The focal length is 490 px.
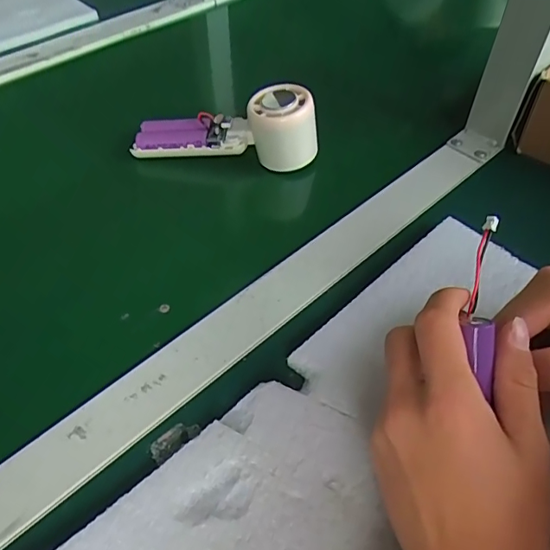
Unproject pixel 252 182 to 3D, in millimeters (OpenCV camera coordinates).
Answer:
(-21, -86, 458)

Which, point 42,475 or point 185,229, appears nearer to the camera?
point 42,475

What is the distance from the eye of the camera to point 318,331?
0.313 m

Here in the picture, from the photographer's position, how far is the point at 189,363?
1.030ft

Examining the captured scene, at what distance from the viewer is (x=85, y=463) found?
274 millimetres

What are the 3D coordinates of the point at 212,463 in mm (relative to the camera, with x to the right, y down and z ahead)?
(-34, 101, 264)

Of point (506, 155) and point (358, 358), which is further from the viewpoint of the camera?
point (506, 155)

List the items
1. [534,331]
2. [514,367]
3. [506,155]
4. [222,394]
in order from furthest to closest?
[506,155] > [222,394] > [534,331] > [514,367]

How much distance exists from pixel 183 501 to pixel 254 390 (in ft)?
0.231

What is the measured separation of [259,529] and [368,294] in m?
0.160

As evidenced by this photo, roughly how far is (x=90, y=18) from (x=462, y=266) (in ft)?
1.786

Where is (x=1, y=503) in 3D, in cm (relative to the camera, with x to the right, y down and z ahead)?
(-14.5, 12.2, 26.1)

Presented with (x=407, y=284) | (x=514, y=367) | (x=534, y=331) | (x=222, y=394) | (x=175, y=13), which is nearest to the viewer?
(x=514, y=367)

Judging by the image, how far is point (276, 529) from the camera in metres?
0.246

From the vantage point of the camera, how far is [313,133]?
0.431 metres

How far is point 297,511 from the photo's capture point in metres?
0.251

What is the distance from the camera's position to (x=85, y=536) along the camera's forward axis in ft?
0.788

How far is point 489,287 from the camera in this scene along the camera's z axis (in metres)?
0.340

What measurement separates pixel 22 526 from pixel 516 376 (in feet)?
0.832

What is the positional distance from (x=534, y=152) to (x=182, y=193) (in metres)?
0.321

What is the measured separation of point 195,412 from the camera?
293mm

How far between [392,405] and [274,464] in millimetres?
81
